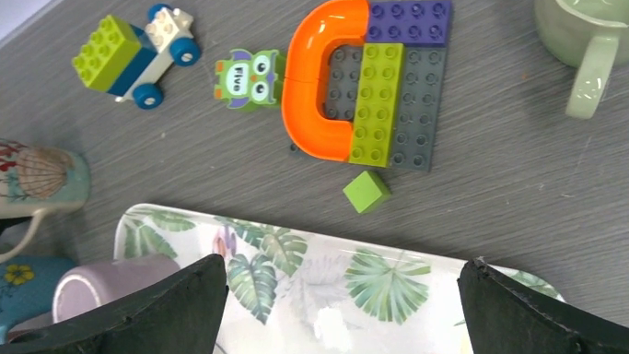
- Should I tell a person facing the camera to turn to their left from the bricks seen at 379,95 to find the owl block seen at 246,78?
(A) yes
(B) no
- (B)
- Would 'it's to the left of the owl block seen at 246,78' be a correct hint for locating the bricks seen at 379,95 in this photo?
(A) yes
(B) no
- (B)
